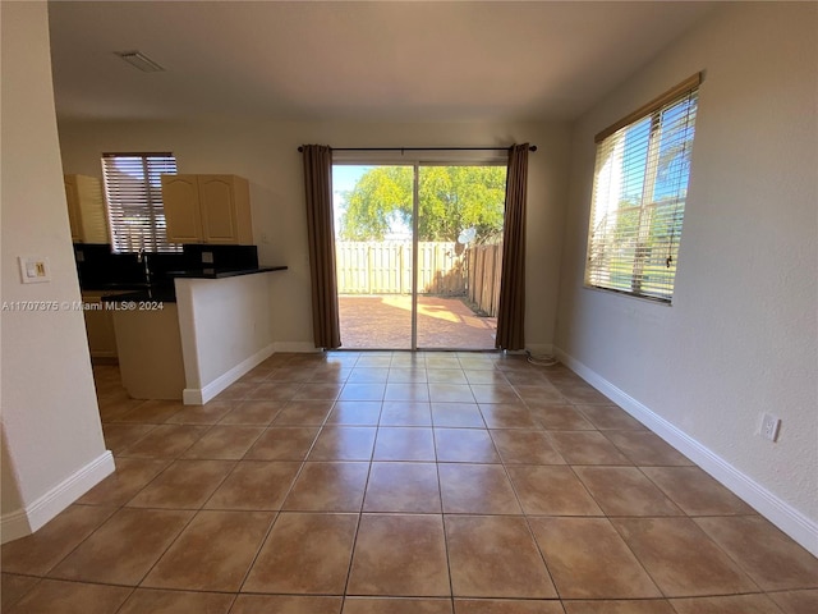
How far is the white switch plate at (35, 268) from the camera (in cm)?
140.0
